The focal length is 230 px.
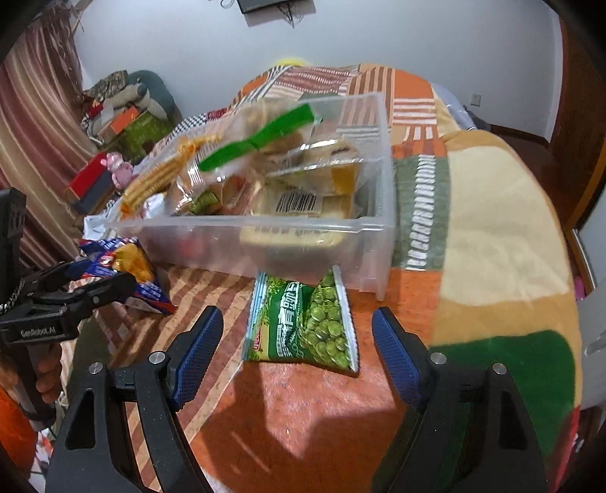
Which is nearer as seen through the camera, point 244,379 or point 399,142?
point 244,379

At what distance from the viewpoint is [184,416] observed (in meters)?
0.113

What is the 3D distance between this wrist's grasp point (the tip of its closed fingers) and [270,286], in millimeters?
30

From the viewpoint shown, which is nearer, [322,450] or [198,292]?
[322,450]

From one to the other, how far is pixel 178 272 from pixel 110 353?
0.114m

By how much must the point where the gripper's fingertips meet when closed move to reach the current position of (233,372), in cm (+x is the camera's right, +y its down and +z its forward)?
(-4.1, 3.9, 0.1)

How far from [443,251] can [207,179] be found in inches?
6.95

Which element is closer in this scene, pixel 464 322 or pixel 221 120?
pixel 464 322

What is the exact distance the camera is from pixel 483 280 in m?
0.124

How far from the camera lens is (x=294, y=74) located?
20.53 inches

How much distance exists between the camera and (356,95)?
172mm

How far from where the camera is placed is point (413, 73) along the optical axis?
100.6 cm

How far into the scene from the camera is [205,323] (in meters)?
0.092

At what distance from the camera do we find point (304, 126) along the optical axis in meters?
0.109

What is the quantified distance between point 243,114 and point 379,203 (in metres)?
0.103

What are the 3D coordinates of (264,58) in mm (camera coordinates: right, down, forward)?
(-197, -1201, 1077)

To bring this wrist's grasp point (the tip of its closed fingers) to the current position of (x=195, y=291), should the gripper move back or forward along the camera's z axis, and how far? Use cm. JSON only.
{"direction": "forward", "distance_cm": 5.3}

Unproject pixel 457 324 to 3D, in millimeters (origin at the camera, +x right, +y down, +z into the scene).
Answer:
(99, 44, 114)

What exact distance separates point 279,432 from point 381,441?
56 millimetres

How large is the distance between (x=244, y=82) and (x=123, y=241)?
1545 mm

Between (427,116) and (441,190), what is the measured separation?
0.365 m

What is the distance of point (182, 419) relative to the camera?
0.365 feet

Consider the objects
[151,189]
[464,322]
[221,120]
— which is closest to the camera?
[464,322]

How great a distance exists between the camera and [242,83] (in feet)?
4.053

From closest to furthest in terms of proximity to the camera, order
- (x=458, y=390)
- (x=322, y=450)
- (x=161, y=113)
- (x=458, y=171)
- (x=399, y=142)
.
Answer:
(x=458, y=390), (x=322, y=450), (x=458, y=171), (x=399, y=142), (x=161, y=113)

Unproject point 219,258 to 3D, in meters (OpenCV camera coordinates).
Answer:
(-0.055, 0.005, 0.162)

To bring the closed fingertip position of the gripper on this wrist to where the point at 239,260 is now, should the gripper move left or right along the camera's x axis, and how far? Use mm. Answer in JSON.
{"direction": "left", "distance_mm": 39}
